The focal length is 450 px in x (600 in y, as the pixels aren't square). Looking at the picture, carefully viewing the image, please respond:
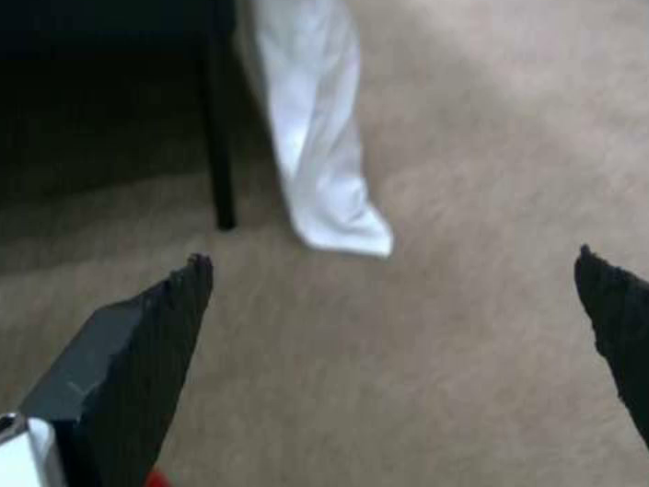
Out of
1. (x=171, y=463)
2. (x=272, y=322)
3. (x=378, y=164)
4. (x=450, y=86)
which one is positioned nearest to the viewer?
(x=171, y=463)

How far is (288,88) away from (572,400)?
0.37 m

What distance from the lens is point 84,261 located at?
0.53 metres

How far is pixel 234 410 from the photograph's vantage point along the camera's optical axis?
393 mm

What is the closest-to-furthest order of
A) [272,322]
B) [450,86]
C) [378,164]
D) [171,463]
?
[171,463] < [272,322] < [378,164] < [450,86]

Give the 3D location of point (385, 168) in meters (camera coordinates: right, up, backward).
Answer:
(0.090, 0.083, -0.653)

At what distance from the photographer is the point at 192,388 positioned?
1.341 ft

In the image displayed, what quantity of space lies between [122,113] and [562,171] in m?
0.70

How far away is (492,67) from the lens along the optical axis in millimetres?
901

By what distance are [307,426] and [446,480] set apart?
11.9 centimetres

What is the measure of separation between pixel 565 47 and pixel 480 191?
0.57m

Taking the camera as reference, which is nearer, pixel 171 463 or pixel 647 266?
pixel 171 463

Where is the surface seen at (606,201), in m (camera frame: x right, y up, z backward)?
(0.392, 0.045, -0.590)

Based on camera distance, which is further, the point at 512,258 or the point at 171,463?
the point at 512,258

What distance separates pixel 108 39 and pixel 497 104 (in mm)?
624

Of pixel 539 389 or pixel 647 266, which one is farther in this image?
pixel 647 266

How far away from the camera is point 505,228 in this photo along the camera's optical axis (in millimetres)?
554

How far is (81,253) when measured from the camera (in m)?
0.54

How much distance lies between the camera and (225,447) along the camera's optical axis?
1.213ft

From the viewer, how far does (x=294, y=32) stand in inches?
19.12

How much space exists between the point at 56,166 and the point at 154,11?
1.087 ft

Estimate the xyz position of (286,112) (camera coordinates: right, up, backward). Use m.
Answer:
(-0.040, 0.109, -0.509)

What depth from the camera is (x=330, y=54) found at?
500 mm
